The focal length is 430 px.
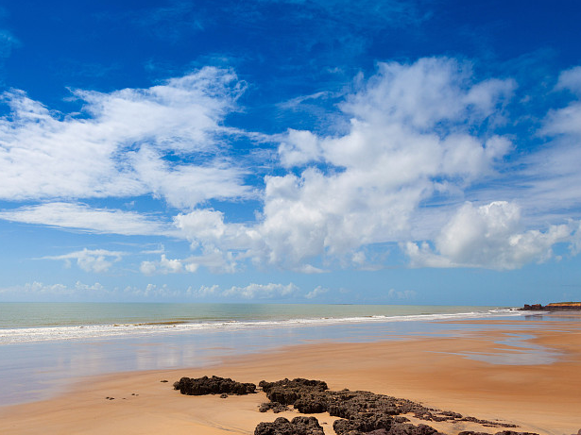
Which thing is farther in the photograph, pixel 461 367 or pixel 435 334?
pixel 435 334

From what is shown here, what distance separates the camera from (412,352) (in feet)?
71.2

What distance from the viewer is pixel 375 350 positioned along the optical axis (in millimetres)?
22384

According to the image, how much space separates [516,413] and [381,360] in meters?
9.10

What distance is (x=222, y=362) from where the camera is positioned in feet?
58.7

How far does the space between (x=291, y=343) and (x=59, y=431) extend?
18.7 meters

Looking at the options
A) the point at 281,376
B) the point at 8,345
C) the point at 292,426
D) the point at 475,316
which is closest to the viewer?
the point at 292,426

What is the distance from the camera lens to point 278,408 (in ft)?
32.5

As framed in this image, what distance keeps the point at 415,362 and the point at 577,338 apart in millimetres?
18492

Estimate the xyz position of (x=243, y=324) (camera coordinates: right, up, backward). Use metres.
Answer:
(-5.35, -12.05, -48.09)

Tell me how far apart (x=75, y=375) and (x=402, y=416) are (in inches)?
448

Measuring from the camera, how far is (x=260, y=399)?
1120 centimetres

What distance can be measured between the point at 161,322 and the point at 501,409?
157 ft

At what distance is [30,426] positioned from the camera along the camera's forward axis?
8535 millimetres

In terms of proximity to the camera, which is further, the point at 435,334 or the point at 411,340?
the point at 435,334

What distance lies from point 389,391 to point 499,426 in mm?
4037

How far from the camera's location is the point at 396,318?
218 ft

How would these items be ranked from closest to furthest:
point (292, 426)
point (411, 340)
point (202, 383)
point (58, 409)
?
1. point (292, 426)
2. point (58, 409)
3. point (202, 383)
4. point (411, 340)

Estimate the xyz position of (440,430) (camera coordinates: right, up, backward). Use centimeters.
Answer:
(274, -395, -818)

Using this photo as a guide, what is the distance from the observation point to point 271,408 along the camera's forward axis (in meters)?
10.0

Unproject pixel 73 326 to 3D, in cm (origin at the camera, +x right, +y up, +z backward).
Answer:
(-2275, -1148, -4372)

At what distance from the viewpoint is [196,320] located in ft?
189

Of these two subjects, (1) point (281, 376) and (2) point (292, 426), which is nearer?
(2) point (292, 426)
